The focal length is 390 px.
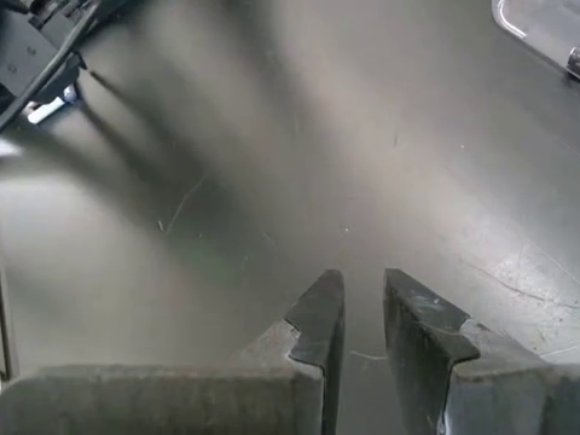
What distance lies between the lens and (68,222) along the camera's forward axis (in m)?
0.383

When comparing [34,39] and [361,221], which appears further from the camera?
[34,39]

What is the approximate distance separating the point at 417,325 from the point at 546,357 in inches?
7.01

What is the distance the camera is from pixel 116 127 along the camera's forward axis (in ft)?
1.339

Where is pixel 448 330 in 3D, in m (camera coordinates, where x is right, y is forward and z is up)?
(0.028, 0.068, -0.020)

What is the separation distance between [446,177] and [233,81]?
0.216 metres

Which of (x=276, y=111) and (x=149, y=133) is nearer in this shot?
(x=276, y=111)

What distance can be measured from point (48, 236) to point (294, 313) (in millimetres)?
384

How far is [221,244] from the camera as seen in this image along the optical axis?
12.06 inches

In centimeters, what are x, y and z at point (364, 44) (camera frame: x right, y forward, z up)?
(6.2, 32.3, 14.4)

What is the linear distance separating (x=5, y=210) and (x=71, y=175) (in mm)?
87

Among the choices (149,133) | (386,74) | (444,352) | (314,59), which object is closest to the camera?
(444,352)

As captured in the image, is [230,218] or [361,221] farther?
[230,218]

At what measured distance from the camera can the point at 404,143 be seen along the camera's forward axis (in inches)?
10.86

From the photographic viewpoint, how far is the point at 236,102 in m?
0.356

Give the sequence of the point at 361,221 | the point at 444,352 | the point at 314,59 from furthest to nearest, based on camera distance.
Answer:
the point at 314,59 → the point at 361,221 → the point at 444,352

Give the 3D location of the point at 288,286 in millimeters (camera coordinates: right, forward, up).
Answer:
(-1, 271, -48)

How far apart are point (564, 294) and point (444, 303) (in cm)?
17.4

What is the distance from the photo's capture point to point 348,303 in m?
0.251

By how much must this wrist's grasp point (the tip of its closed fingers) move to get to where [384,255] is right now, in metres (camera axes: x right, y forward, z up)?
(0.042, 0.145, -0.006)

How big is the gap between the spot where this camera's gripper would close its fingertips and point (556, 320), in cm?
16.1

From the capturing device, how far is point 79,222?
1.240 feet

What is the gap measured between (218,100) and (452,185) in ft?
0.735

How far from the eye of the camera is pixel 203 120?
14.32 inches

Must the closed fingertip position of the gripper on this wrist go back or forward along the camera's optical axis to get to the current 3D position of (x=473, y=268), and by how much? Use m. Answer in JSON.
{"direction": "forward", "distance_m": 0.120}

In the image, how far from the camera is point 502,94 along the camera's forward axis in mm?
259

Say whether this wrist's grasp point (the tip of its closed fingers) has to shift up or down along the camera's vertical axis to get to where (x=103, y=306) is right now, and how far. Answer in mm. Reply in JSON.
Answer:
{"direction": "down", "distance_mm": 53}
